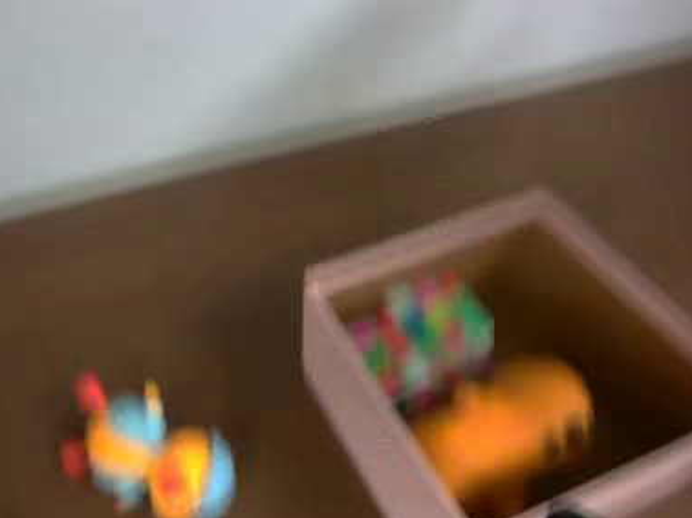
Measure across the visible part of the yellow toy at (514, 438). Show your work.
Real size ~ 5.9 cm
Endpoints: (487, 383), (532, 473)
Apparent size = sqrt((532 - 487)**2 + (473 - 383)**2) = 101 px
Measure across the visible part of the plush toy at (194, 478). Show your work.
Real size ~ 5.2 cm
Endpoints: (149, 478), (233, 478)
Apparent size = 233 - 149 = 84 px
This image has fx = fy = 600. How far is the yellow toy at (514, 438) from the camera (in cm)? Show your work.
Distance from the camera = focal length * real size / apparent size = 600 * 5.9 / 101 = 35.0 cm
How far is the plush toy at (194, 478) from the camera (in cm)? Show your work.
Distance from the camera = focal length * real size / apparent size = 600 * 5.2 / 84 = 37.1 cm
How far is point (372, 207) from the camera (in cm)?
56.1
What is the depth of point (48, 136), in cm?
55.4
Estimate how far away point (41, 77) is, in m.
0.511
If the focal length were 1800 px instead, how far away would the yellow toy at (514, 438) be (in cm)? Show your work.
Distance from the camera = focal length * real size / apparent size = 1800 * 5.9 / 101 = 105.1 cm
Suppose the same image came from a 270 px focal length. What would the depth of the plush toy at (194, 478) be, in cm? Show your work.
Distance from the camera = focal length * real size / apparent size = 270 * 5.2 / 84 = 16.7 cm
